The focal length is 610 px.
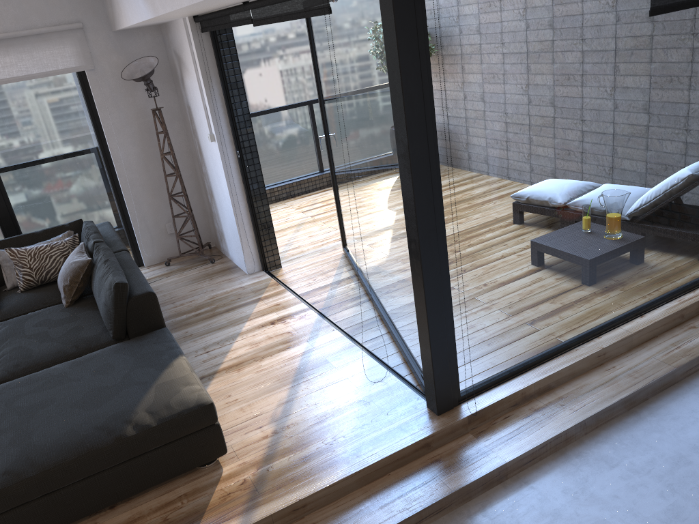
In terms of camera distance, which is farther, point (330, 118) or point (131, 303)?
point (330, 118)

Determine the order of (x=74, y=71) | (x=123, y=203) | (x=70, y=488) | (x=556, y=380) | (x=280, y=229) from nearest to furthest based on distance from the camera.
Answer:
(x=70, y=488) < (x=556, y=380) < (x=74, y=71) < (x=123, y=203) < (x=280, y=229)

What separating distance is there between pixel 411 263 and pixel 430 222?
23 cm

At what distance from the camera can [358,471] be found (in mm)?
2759

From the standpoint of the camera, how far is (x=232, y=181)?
4862 millimetres

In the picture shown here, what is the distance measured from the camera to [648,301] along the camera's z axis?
12.1 feet

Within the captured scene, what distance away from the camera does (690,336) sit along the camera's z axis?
11.6 feet

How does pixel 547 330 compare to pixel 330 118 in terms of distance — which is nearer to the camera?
pixel 547 330

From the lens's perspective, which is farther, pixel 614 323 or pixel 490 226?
pixel 614 323

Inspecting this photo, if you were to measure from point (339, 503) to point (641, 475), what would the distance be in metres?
1.38

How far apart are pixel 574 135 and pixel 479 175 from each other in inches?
23.6

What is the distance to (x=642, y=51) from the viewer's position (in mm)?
3046

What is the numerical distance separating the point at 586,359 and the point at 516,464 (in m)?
0.82

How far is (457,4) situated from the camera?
8.09 ft

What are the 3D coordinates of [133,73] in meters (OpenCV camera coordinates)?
(-1.79, -1.64, 5.01)

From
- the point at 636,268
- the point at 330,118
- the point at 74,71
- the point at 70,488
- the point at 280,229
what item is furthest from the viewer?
the point at 280,229

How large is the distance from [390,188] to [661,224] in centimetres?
167

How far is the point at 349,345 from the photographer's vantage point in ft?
12.5

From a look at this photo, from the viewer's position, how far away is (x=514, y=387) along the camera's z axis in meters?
3.16

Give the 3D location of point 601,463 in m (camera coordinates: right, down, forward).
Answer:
(1.19, 0.91, 2.85)

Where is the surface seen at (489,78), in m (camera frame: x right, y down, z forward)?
(0.61, -0.84, 2.65)

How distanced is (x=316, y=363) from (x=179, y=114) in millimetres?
2992

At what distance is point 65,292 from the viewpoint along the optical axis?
4.12m
